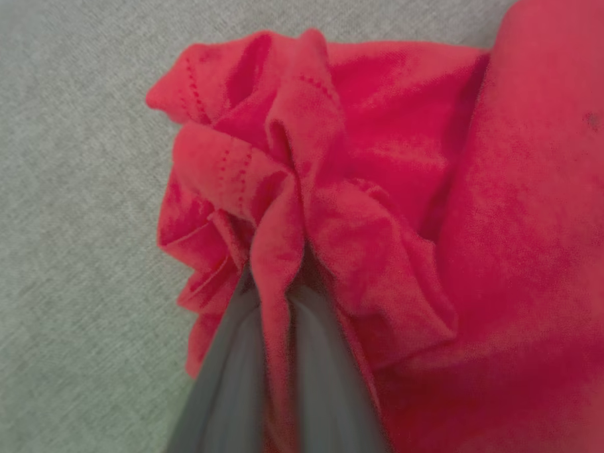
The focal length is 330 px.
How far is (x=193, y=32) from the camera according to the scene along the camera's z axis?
0.11 meters

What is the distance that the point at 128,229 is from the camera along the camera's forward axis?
0.338 ft

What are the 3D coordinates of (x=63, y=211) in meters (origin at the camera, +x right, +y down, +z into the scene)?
(-0.081, -0.005, 0.106)

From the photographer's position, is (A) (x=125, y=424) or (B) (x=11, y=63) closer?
(A) (x=125, y=424)

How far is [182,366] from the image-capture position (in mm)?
96

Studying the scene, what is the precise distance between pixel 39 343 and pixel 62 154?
0.210 feet

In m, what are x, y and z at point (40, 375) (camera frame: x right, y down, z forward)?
(-0.084, 0.048, 0.099)

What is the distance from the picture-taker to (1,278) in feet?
0.34

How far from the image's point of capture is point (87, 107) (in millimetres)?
112

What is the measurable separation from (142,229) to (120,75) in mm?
58

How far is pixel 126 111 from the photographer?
110mm

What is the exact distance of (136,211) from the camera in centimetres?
10.4

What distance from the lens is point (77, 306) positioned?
0.10 metres

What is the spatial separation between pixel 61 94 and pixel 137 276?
7.6cm

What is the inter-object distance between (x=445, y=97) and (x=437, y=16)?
1.18 inches
